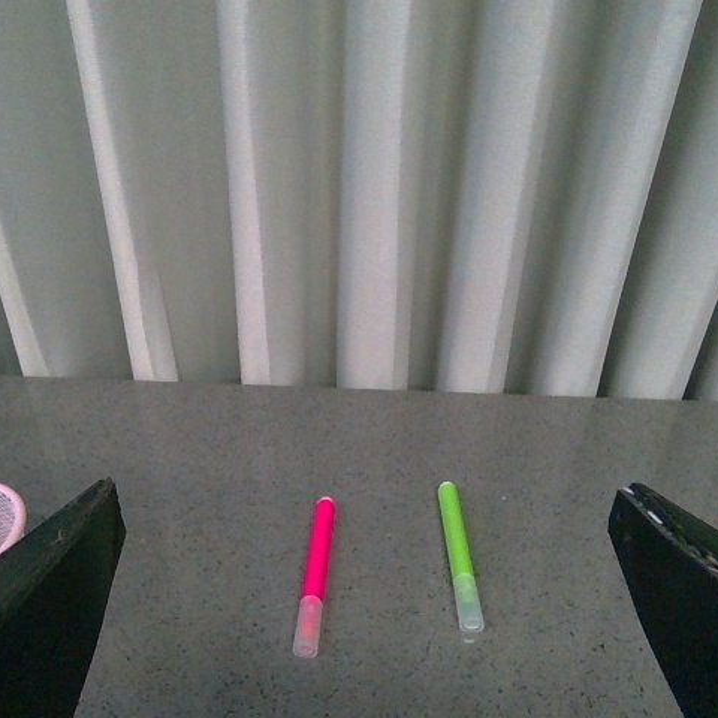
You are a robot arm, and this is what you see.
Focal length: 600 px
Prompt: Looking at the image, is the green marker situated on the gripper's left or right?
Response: right

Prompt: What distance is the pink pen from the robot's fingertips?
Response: about 35.6 cm

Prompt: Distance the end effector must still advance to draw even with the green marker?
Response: about 23.2 cm

